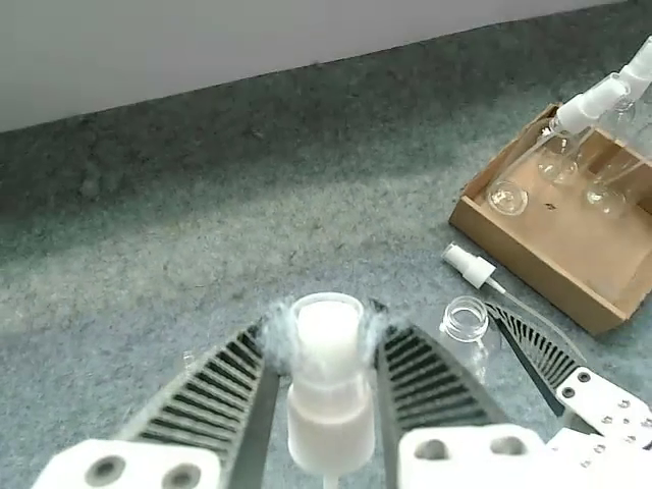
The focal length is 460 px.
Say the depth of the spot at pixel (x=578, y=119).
Looks like 12.5 inches.
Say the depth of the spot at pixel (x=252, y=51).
Looks like 17.9 inches.
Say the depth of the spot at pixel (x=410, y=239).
Looks like 15.9 inches.
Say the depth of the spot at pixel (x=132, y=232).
Looks like 15.5 inches.
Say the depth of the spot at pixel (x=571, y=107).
Looks like 12.5 inches.
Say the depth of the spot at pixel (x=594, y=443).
Looks like 6.9 inches.
